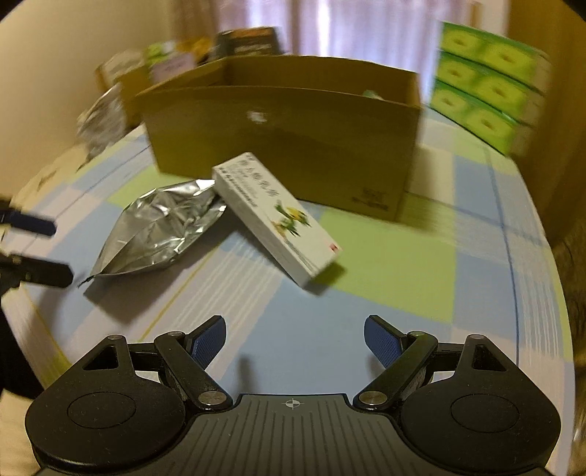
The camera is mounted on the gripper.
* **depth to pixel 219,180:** 24 cm.
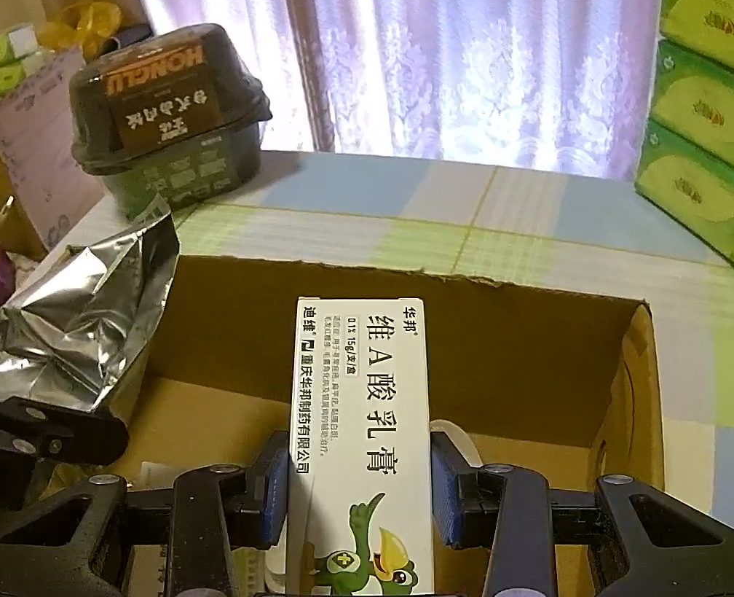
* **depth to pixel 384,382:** 13 cm.
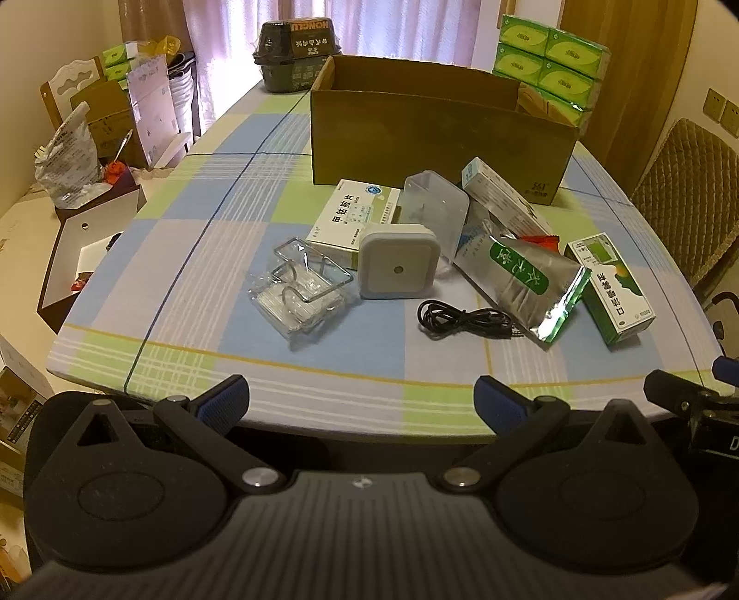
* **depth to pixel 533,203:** 46 cm.
